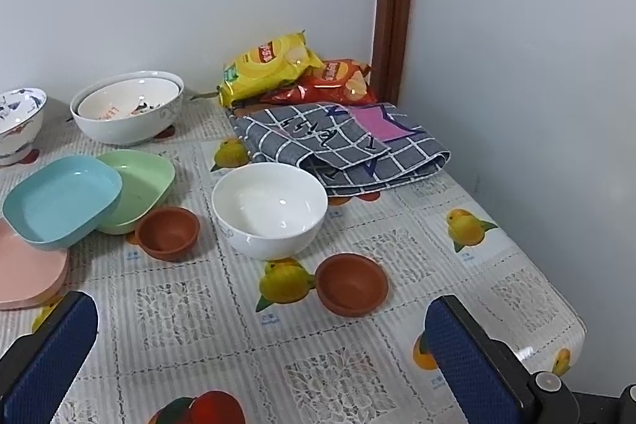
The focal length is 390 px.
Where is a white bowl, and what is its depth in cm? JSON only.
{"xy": [270, 209], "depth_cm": 45.5}
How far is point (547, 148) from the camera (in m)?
0.46
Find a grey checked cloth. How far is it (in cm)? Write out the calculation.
Pixel: (360, 150)
Edges: (247, 149), (447, 149)
Apparent span = 447 - 247 = 200 px
Physical span: about 28.3 cm
Depth = focal length * physical span / apparent span = 390 * 28.3 / 200 = 55.2 cm
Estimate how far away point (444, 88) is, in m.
0.67
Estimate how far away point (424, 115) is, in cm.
75.4
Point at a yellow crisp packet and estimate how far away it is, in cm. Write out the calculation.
Pixel: (273, 65)
Edges: (218, 90), (308, 48)
Apparent span = sqrt((308 - 218)^2 + (90 - 48)^2) = 99 px
Physical span: about 16.9 cm
Depth = focal length * physical span / apparent span = 390 * 16.9 / 99 = 66.6 cm
